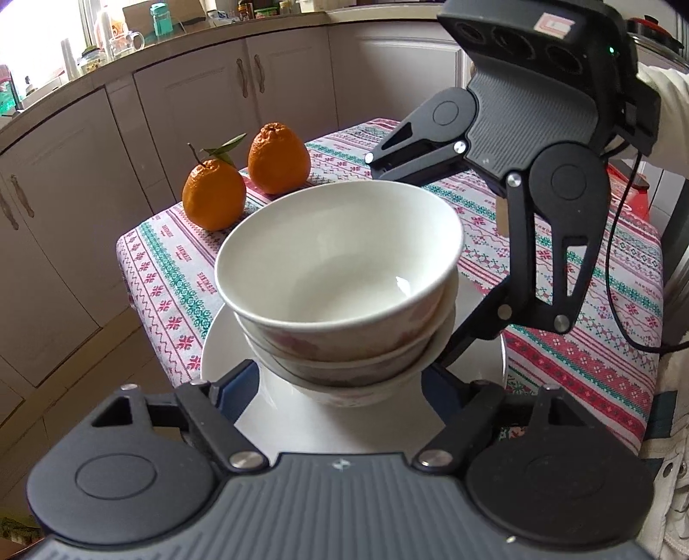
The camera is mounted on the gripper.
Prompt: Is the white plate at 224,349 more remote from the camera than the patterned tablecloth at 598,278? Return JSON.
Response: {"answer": false}

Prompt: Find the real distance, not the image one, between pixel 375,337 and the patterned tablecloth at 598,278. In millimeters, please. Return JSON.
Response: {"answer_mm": 300}

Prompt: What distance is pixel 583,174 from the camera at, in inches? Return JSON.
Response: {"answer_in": 4.2}

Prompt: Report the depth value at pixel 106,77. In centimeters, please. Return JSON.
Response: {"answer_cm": 52.9}

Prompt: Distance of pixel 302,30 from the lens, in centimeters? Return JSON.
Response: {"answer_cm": 88.5}

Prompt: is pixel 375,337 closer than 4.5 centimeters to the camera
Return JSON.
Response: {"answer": false}

